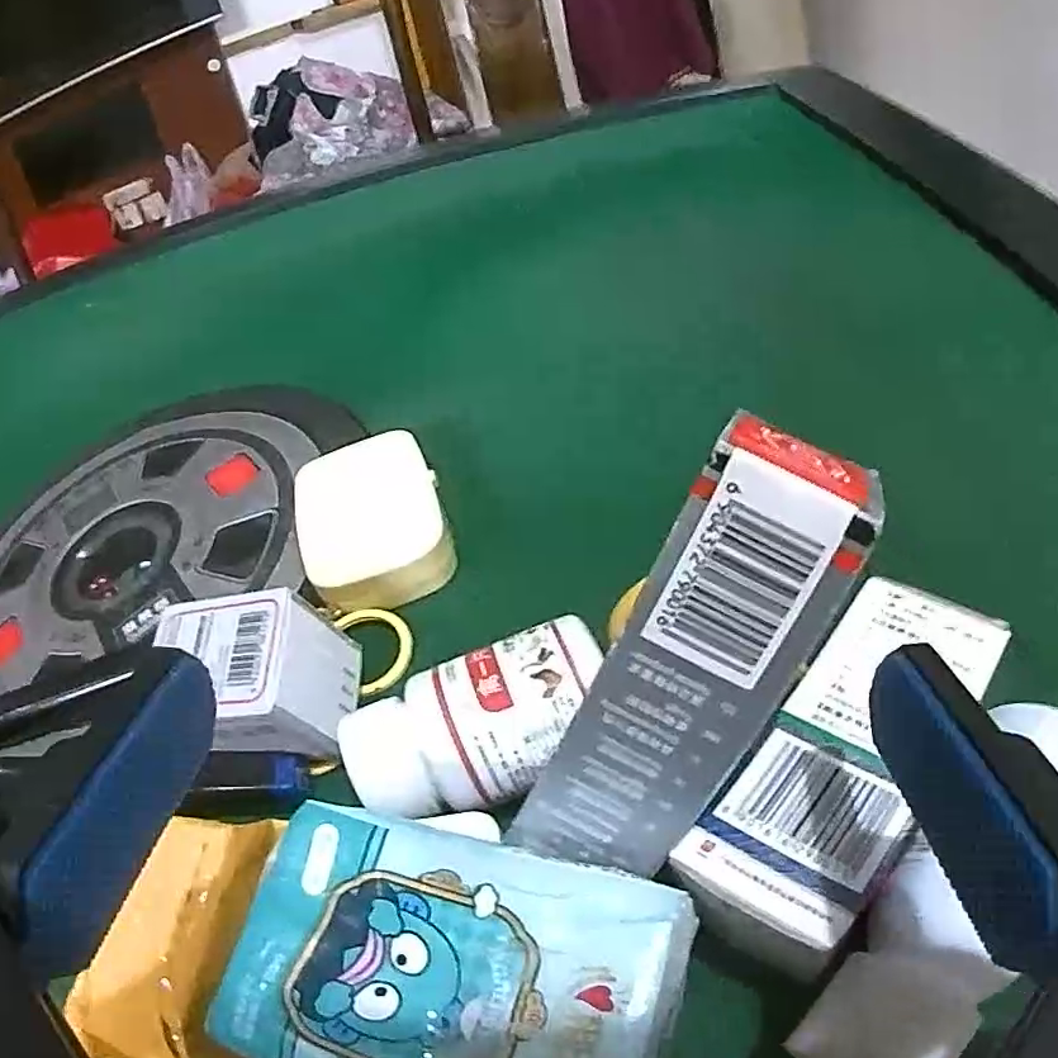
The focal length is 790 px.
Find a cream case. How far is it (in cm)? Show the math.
Location: (376, 520)
Endpoints: (299, 546), (441, 506)
Size in pixels = √((441 - 299)² + (546 - 506)²) = 148 px
Actual size ≈ 4.6 cm
Depth = focal length · actual size / size in pixels = 790 · 4.6 / 148 = 24.6 cm
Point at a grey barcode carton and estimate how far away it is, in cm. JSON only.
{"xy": [706, 646], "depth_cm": 11.3}
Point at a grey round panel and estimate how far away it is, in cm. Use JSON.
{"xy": [136, 558], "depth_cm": 27.6}
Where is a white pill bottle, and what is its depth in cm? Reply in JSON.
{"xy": [478, 710], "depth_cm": 15.7}
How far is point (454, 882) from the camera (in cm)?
11.4
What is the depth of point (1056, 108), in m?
1.045
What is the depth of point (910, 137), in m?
0.427
